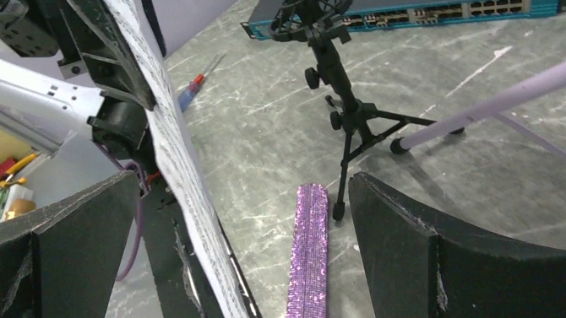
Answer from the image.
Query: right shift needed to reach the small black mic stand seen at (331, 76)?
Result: yes
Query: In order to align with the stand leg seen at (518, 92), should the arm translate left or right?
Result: right
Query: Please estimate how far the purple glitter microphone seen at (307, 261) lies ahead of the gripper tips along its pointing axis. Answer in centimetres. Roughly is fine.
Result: 6 cm
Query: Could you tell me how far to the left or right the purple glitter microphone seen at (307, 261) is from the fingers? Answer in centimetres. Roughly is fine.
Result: 6 cm right
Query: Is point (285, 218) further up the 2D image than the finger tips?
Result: no
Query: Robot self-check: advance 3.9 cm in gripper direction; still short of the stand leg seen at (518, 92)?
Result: yes
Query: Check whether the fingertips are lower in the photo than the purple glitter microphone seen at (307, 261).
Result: no
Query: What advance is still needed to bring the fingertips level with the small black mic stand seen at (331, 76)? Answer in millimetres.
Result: 185 mm
